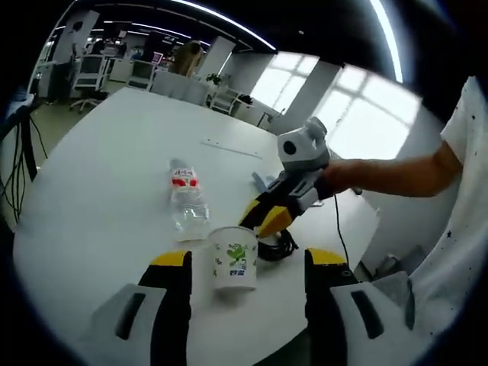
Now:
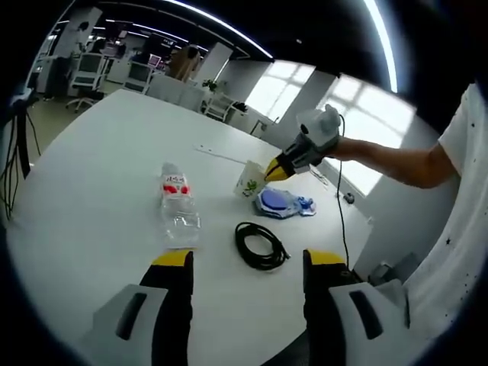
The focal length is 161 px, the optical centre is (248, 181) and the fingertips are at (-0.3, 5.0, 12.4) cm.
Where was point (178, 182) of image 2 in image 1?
[187, 175]
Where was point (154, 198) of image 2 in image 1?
[163, 192]
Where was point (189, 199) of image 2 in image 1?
[198, 191]
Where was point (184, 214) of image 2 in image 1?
[194, 206]
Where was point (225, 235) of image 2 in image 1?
[233, 225]
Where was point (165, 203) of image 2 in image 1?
[174, 197]
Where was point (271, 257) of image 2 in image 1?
[280, 247]
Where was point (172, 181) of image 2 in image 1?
[181, 175]
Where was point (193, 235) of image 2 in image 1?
[202, 226]
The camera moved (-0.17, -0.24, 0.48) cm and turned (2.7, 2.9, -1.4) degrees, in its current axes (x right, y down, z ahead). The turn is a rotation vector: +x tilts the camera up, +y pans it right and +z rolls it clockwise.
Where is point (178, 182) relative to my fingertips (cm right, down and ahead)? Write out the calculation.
In image 1: (187, 175)
Lens distortion: small
Corrected for the turn = (187, 175) rotated by (-2.7, -2.9, 1.4) degrees = (178, 181)
Parallax in y = 181 - 182 = -1 px, too small to triangulate
Depth: about 24.8 cm
Right of the camera: about -11.5 cm
Down from the camera: about 0.2 cm
Offset = (right, down, depth) - fingertips = (-11.5, 0.2, 24.8) - (-0.3, 5.0, 12.4) = (-11.2, -4.8, 12.4) cm
Would the fingertips close on that exact spot? no
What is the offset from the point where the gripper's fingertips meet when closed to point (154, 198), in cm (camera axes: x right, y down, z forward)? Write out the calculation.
In image 1: (163, 192)
Lens distortion: too large to triangulate
Depth: about 25.8 cm
Right of the camera: about -17.3 cm
Down from the camera: about 3.2 cm
Offset = (right, down, depth) - fingertips = (-17.3, 3.2, 25.8) - (-0.3, 5.0, 12.4) = (-17.0, -1.8, 13.4) cm
Would the fingertips close on that exact spot? no
